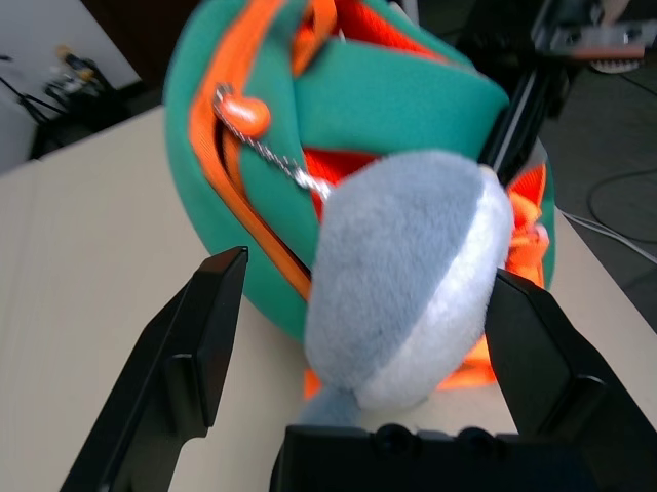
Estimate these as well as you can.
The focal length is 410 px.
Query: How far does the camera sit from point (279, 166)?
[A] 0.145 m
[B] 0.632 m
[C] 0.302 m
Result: [A]
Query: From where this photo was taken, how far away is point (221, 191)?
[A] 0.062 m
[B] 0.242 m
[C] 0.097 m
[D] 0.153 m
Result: [D]
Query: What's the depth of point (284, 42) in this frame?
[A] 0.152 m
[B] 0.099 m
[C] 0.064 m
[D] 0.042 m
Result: [A]
